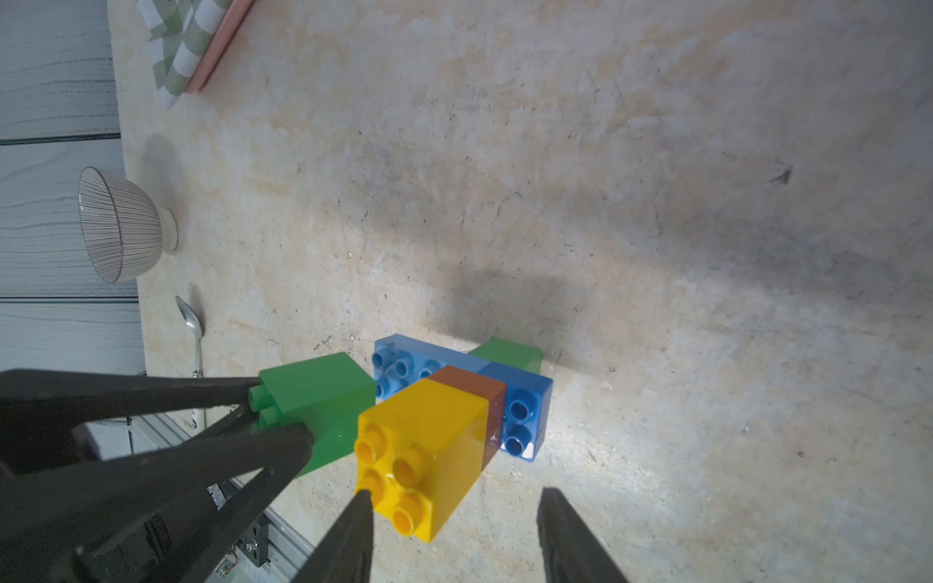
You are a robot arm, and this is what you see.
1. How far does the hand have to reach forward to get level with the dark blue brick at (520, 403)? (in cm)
about 5.0 cm
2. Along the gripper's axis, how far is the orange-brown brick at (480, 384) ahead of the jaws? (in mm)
about 47 mm
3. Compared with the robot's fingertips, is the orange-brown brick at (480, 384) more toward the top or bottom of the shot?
top
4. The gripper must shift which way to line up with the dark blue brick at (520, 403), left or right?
right
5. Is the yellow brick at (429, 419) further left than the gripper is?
yes
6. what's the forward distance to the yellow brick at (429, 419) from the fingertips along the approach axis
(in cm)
about 2.2 cm
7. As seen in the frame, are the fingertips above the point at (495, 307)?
no
